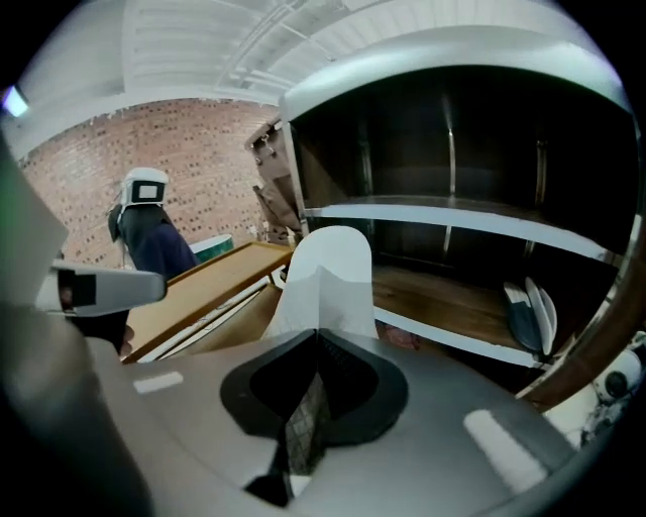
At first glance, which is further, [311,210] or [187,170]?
[187,170]

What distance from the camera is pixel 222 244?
4.561ft

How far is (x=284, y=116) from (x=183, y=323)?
1.698 ft

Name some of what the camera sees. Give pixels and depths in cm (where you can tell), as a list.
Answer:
- wooden shelf board [454, 294]: 40.0 cm
- slipper [545, 315]

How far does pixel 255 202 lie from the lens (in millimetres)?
2219

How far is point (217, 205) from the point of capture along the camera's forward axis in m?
1.783

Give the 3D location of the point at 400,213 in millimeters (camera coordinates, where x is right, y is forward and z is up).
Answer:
(158, 272, 80)

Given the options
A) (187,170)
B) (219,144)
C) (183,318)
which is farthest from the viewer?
(219,144)

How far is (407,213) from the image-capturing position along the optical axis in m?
0.263

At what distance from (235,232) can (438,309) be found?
7.711ft

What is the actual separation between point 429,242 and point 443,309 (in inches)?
12.96

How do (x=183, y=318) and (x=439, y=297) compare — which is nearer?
(x=183, y=318)

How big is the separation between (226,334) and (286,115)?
0.687 meters

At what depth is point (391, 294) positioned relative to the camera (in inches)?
18.66

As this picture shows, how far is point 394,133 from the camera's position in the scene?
488 mm

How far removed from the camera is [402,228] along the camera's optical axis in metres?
0.646

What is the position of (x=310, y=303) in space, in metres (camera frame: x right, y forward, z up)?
(-0.009, 0.146, -0.048)

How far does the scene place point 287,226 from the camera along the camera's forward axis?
496 mm
